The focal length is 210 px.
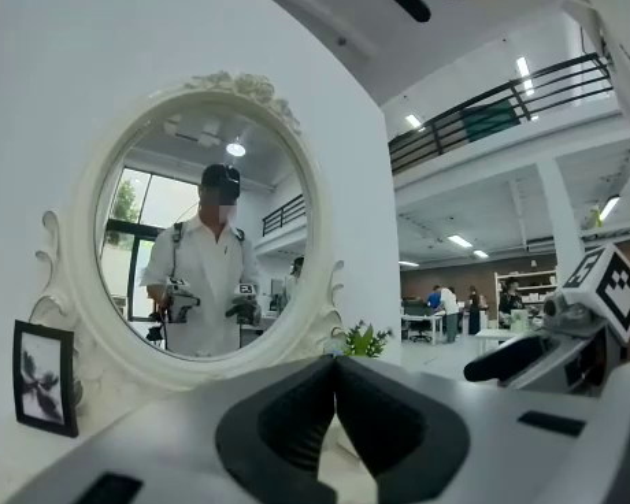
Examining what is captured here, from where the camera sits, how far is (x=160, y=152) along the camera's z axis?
1.105 ft

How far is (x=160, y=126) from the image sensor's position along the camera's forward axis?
0.33 m

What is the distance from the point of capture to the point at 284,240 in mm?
487

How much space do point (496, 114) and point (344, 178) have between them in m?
3.41

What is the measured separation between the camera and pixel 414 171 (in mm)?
2609

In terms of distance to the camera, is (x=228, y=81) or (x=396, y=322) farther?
(x=396, y=322)

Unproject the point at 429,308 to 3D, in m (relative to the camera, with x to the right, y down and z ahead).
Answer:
(3.065, 1.553, 4.999)

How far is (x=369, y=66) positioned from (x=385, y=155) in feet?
12.36

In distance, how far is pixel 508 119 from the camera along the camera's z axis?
6.272 ft

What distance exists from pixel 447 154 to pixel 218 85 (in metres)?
2.86

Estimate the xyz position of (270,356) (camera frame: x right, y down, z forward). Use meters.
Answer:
(-0.088, 0.203, 0.376)

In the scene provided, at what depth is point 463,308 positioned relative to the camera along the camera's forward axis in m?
4.91

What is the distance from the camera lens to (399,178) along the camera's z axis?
109.96 inches

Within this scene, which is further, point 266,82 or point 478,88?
point 478,88

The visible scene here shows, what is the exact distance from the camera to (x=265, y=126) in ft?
1.54

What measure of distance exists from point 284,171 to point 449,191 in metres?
2.70

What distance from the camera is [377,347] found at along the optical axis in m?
0.43

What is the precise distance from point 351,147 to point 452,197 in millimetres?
2749

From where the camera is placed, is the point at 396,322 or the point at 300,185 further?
the point at 396,322

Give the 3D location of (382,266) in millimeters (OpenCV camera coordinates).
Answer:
(234, 50, 690)

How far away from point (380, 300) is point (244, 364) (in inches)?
18.14

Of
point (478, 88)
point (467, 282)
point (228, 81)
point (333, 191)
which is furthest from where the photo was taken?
point (467, 282)

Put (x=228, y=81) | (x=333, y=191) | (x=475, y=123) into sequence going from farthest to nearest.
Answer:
1. (x=475, y=123)
2. (x=333, y=191)
3. (x=228, y=81)
